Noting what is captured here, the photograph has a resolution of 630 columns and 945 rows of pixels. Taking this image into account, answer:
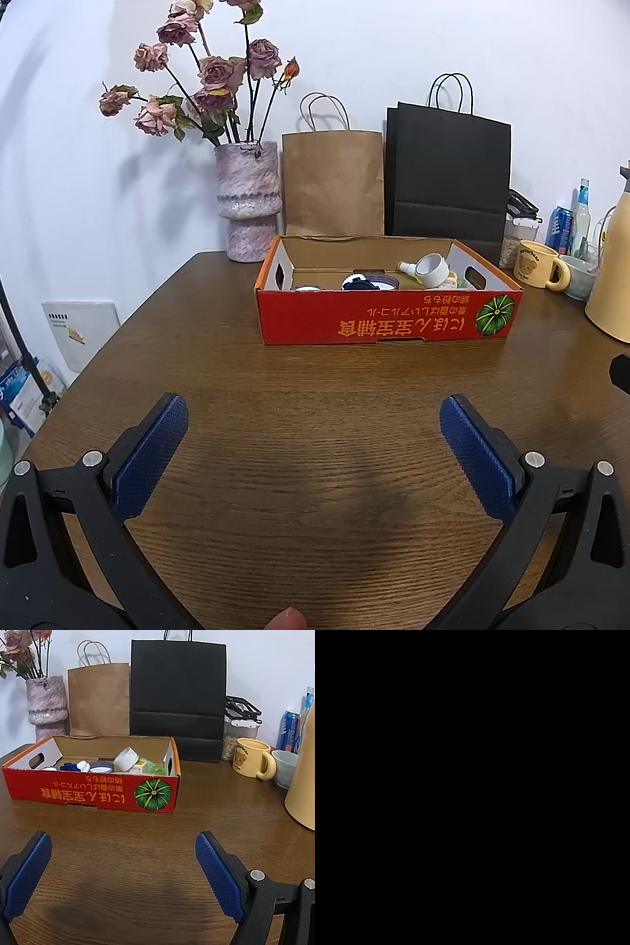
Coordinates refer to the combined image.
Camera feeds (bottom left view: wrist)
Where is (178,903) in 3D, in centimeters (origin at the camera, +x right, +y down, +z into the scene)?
(2.7, 12.6, 20.4)

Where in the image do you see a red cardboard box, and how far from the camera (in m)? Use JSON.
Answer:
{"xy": [92, 790], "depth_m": 0.329}

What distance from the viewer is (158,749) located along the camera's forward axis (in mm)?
524

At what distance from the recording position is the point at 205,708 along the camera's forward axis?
50.8cm

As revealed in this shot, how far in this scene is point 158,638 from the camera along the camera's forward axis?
0.513 metres

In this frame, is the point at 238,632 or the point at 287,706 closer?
the point at 238,632

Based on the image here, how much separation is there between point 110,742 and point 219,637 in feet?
1.535

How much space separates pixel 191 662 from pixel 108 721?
289 mm

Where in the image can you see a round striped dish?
(102, 767)

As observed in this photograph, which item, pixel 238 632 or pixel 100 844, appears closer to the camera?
pixel 100 844

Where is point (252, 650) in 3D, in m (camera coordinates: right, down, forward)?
(0.319, -0.415, 0.508)

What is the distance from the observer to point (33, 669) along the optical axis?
459 millimetres

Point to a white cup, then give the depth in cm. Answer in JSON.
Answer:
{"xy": [126, 758], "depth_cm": 39.0}

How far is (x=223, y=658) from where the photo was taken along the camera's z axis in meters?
0.440

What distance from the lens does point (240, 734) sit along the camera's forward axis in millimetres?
542

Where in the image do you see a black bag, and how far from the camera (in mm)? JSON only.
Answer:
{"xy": [178, 697], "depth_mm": 502}

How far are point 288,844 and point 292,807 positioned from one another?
0.309 feet

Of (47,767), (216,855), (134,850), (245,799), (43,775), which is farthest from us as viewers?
(47,767)

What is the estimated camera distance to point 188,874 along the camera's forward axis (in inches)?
9.45

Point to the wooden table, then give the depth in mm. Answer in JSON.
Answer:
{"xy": [127, 870], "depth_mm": 240}

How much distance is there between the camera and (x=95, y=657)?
1.797 ft

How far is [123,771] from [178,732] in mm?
219
